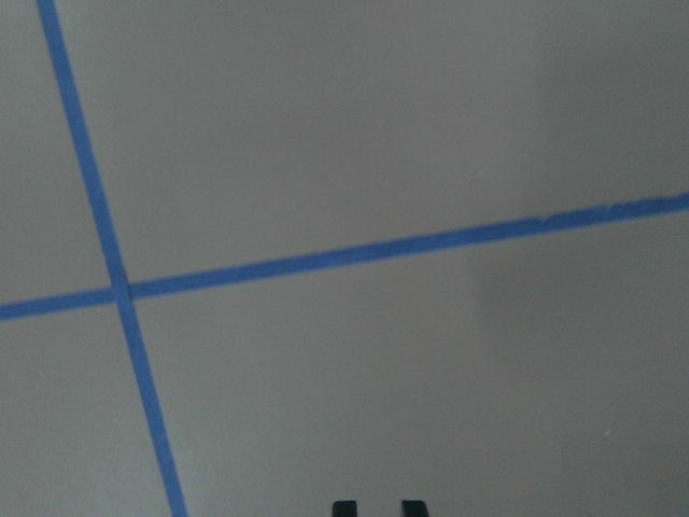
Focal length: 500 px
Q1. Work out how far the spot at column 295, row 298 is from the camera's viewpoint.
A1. Looks like 27.3 cm.

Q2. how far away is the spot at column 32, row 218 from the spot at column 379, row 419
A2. About 22.4 cm.

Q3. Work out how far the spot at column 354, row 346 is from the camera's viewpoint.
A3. Estimated at 27.4 cm.

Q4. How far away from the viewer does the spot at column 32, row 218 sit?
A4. Estimated at 27.9 cm.

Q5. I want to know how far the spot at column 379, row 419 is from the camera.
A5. It's about 27.9 cm away.

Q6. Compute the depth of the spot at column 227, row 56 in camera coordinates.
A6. It's about 25.7 cm away.

